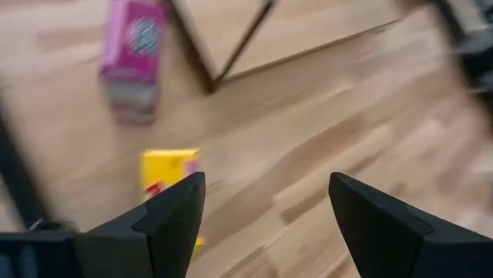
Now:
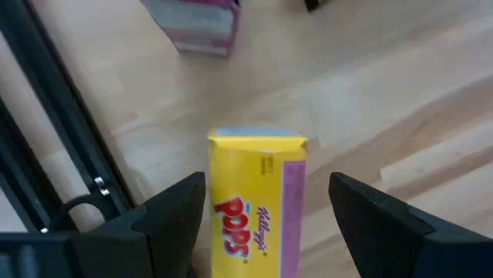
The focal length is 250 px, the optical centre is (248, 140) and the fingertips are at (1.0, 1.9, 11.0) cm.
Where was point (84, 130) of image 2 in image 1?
[25, 183]
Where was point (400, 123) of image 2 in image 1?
[281, 161]
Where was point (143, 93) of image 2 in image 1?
[82, 153]
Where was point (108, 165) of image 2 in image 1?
[43, 214]
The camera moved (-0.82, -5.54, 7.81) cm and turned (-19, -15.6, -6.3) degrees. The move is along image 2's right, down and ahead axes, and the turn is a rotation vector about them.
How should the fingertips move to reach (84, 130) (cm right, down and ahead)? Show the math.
Same point in image 1: (25, 183)
Lens distortion: small
With the camera's turn undone = (25, 183) rotated by (19, 15.6, 6.3) degrees = (125, 81)
Shift in y = 81 - 130 = -49 px
Pixels from centre = 81 - 140 = -59 px
Depth = (focal length * move down - pixels from centre * move ahead) / shift = (250 * (-5.54) - (-59) * 7.81) / (-49) = (-1385 - (-460.79)) / (-49) = -924.21 / (-49) = 18.9 cm
Right of the camera ≈ -12.6 cm
Down from the camera ≈ -0.8 cm
Offset = (right, down, depth) - fingertips = (-12.6, -0.8, 18.9) - (1.0, 1.9, 11.0) = (-13.6, -2.7, 7.9) cm
Between the fingers? no
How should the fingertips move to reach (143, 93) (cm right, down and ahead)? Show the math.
Same point in image 1: (82, 153)
Lens distortion: small
With the camera's turn undone = (82, 153) rotated by (19, 15.6, 6.3) degrees = (166, 58)
Shift in y = 58 - 93 = -35 px
Pixels from centre = 58 - 140 = -82 px
Depth = (focal length * move down - pixels from centre * move ahead) / shift = (250 * (-5.54) - (-82) * 7.81) / (-35) = (-1385 - (-640.42)) / (-35) = -744.58 / (-35) = 21.3 cm
Right of the camera = (x - centre x) * depth / focal length = (143 - 248) * 21.3 / 250 = -8.9 cm
Down from the camera = (y - centre y) * depth / focal length = (93 - 140) * 21.3 / 250 = -4.0 cm
Offset = (right, down, depth) - fingertips = (-8.9, -4.0, 21.3) - (1.0, 1.9, 11.0) = (-9.9, -5.9, 10.3) cm
Between the fingers? no
